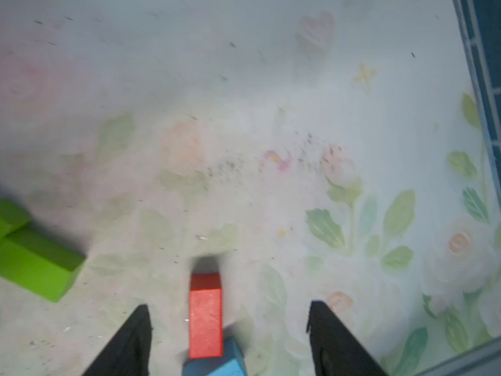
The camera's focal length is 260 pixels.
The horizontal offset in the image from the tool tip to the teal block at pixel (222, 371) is 0.1 cm left.
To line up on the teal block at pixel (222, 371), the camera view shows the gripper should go down.
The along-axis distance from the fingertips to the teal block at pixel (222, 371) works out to 7.0 cm.
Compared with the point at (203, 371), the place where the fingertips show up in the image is higher.
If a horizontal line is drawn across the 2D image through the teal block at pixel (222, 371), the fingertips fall above it.
